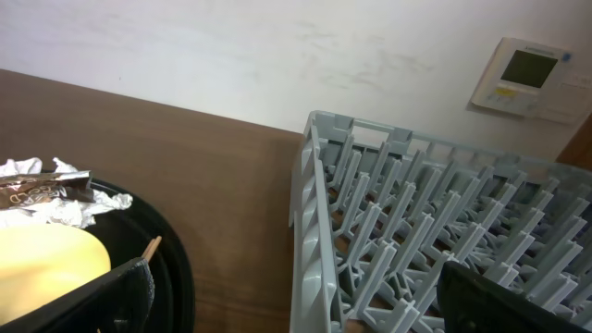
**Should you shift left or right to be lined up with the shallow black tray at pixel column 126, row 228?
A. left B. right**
A

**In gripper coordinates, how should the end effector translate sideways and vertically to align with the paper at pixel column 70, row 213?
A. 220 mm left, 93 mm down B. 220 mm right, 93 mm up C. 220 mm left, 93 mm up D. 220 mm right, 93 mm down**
A

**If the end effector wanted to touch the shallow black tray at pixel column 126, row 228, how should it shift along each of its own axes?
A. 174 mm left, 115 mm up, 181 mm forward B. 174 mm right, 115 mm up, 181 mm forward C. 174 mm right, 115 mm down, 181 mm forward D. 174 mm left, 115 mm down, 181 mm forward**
D

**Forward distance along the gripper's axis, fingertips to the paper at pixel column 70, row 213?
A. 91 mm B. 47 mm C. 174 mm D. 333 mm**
C

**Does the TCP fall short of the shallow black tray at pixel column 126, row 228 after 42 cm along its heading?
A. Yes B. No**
B

